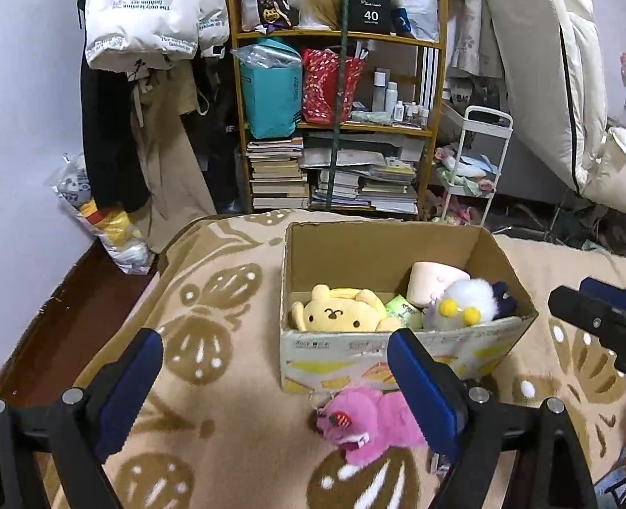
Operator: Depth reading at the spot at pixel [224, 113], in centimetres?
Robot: 99.6 centimeters
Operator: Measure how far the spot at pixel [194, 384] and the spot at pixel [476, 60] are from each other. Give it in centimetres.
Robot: 133.0 centimeters
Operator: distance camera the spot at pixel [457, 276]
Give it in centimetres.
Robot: 32.5 centimeters
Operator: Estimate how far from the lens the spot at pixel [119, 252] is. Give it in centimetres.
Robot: 94.4 centimeters
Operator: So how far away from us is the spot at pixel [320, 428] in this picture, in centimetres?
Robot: 26.2 centimeters
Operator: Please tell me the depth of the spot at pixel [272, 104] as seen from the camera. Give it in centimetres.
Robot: 86.4 centimeters
